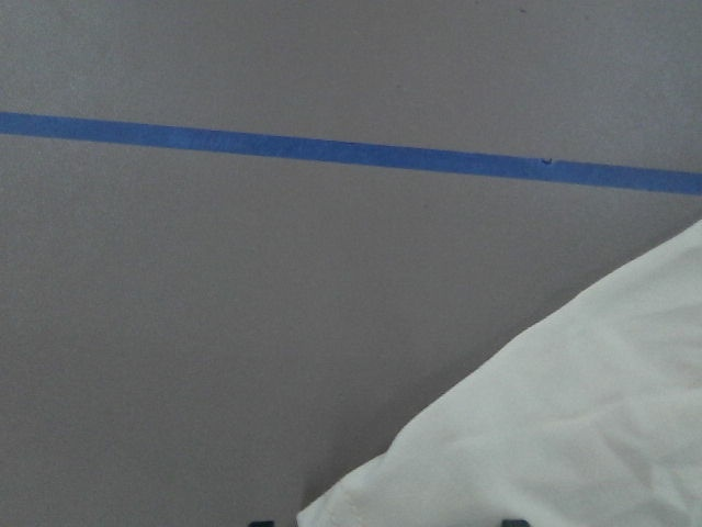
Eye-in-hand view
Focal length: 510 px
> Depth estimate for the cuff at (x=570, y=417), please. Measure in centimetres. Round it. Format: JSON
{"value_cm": 17}
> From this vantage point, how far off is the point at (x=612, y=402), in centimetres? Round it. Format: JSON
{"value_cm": 17}
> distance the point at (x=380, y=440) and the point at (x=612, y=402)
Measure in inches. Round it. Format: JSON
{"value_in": 3}
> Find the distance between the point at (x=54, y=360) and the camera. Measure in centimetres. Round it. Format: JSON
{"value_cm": 18}
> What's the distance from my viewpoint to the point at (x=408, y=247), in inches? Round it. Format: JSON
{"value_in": 8}
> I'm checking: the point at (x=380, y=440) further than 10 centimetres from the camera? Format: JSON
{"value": true}
